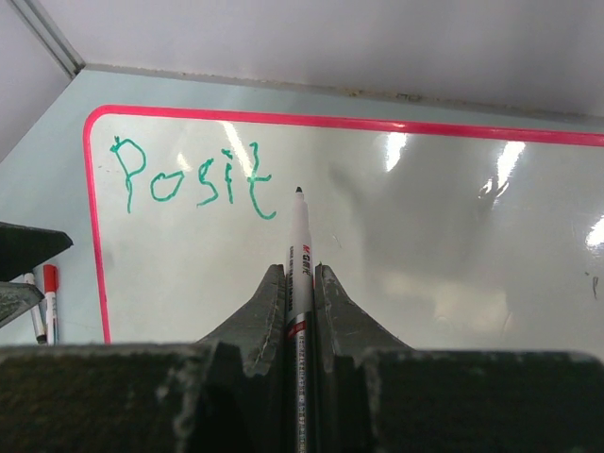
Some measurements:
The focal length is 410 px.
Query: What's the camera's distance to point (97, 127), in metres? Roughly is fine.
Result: 0.27 metres or so.
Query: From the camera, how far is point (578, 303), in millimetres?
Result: 195 millimetres.
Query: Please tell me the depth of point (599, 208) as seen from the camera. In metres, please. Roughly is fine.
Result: Looks like 0.18 metres.
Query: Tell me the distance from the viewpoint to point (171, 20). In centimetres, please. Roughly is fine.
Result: Around 61 centimetres.
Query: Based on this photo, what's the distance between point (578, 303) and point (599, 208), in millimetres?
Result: Somewhere around 47 millimetres.
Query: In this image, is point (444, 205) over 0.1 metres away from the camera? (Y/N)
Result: Y
